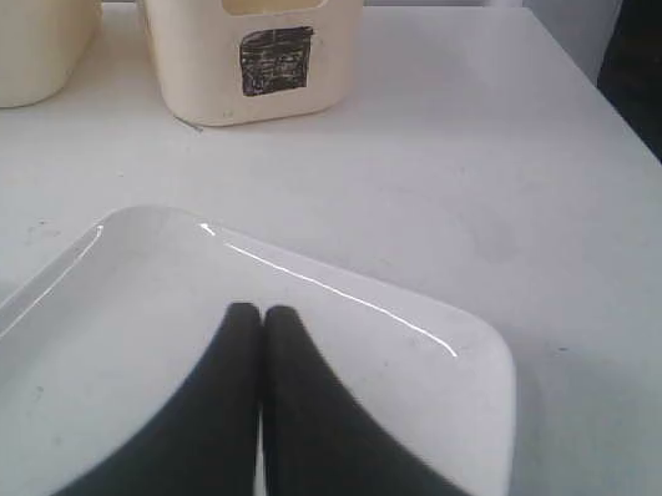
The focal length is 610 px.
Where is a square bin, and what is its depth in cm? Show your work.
Position in the image: (249, 15)
Edge pixels: (143, 17), (359, 17)
Apparent size = 359 - 143 = 216 px
True size ≈ 16.5 cm
Distance from the camera = focal length × true size / apparent size = 610 × 16.5 / 216 = 46.6 cm
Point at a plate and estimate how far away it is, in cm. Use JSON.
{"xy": [114, 332], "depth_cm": 33.8}
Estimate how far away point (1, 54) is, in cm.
49.5
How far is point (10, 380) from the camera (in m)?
0.314
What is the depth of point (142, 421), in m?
0.294
